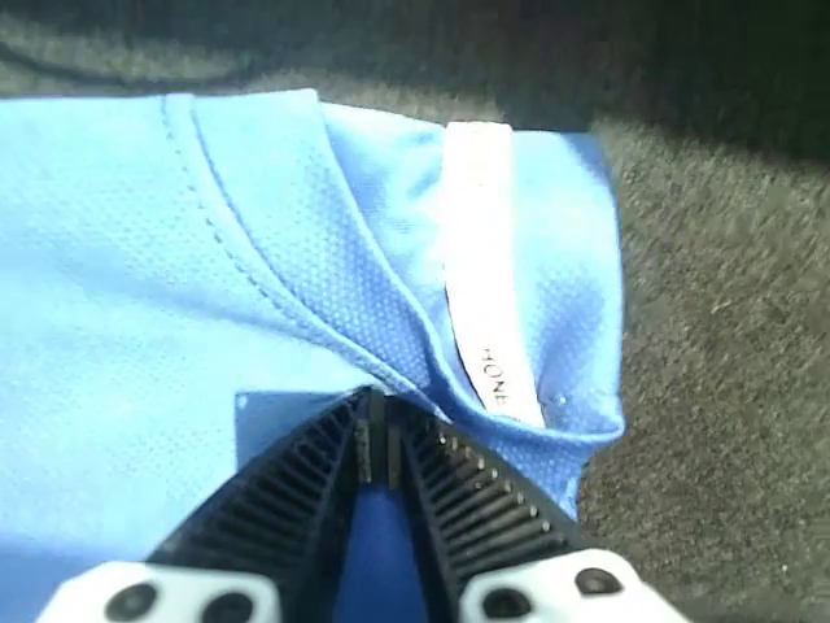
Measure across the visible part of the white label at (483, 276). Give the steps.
Real span ≈ 1.4 cm
Edges: (445, 280), (513, 273)
Span in the image = √((513 - 445)² + (280 - 273)²) = 68 px
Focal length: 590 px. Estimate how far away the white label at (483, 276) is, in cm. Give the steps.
Depth = focal length · real span / span in the image = 590 · 1.4 / 68 = 12.1 cm
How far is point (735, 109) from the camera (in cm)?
12.8
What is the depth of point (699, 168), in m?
0.128
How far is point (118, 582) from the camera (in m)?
0.074
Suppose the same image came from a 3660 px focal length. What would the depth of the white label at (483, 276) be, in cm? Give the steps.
Depth = focal length · real span / span in the image = 3660 · 1.4 / 68 = 75.4 cm
